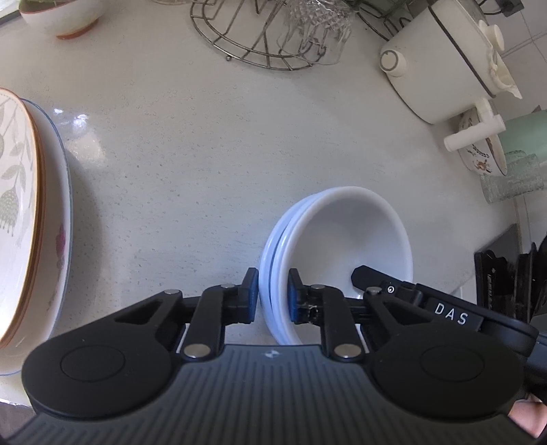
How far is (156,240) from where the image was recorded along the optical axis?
167 mm

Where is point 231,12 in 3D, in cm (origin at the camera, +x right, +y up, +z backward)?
(-5.0, 24.0, -23.1)

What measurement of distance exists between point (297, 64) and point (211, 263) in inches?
8.92

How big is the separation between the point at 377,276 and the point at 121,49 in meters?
0.30

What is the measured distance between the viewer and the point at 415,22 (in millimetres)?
251

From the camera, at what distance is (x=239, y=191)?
199 mm

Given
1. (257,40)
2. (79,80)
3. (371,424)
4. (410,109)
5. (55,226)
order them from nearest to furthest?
(371,424)
(55,226)
(79,80)
(257,40)
(410,109)

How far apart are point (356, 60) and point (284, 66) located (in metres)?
0.14

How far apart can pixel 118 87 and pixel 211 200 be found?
0.431ft

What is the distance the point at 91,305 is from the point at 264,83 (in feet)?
0.80

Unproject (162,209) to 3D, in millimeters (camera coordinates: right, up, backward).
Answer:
(-80, 4, -173)

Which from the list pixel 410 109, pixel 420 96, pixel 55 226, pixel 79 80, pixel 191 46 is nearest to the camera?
pixel 55 226

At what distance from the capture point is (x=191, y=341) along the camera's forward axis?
6.3cm

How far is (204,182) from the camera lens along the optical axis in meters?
0.19

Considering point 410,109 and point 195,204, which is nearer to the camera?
point 195,204

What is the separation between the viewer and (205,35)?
8.36 inches

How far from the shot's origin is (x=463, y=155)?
0.38 m

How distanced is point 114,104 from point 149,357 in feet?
0.65

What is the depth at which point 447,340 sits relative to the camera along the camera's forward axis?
0.180 feet

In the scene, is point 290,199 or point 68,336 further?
point 290,199

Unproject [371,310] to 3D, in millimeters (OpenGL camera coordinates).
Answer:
(37, -36, -87)

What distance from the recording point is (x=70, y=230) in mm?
114

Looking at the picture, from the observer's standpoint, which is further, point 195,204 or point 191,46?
point 191,46
